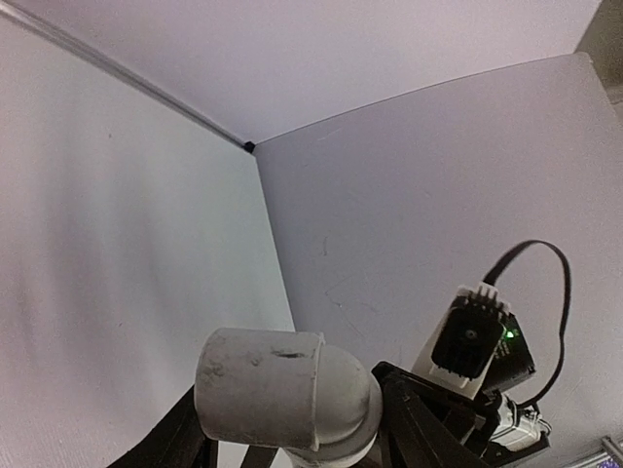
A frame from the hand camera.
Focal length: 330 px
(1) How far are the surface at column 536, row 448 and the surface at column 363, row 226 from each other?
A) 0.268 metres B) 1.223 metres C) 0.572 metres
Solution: C) 0.572 metres
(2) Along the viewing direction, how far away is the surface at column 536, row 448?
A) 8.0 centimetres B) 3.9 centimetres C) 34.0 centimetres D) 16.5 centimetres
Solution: C) 34.0 centimetres
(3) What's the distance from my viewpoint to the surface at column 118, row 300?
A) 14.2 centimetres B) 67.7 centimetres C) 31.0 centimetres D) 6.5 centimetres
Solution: C) 31.0 centimetres
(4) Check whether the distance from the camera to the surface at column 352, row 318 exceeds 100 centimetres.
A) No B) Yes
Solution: A) No
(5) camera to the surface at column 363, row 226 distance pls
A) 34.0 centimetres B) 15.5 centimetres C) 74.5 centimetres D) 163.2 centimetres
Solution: C) 74.5 centimetres
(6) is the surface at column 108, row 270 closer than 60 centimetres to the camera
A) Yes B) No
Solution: A) Yes
